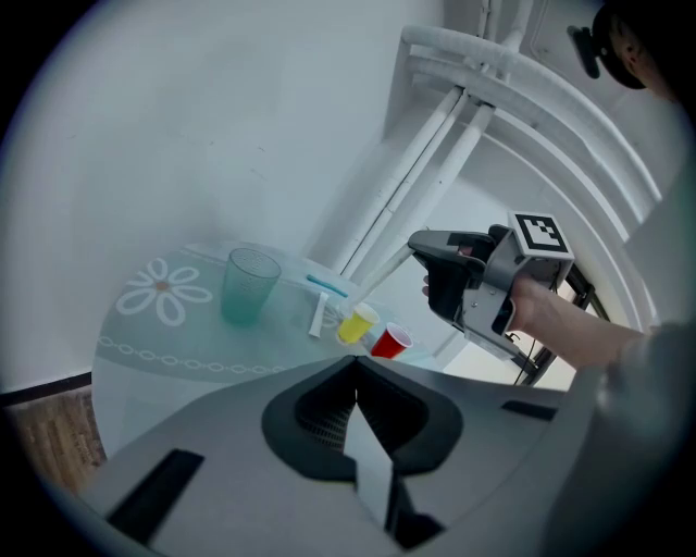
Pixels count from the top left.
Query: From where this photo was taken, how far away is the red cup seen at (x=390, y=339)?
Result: 0.321 m
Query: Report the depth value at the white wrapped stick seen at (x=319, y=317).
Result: 0.359 m
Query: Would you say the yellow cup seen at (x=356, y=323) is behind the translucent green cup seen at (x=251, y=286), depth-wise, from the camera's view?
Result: yes
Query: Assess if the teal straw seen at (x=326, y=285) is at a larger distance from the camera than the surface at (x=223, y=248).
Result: yes
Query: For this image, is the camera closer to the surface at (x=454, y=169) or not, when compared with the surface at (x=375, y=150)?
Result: yes
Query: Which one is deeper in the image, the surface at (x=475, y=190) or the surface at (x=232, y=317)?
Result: the surface at (x=475, y=190)
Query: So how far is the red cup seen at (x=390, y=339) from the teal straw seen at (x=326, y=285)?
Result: 0.288 m
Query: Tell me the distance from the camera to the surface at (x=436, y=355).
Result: 0.865 m
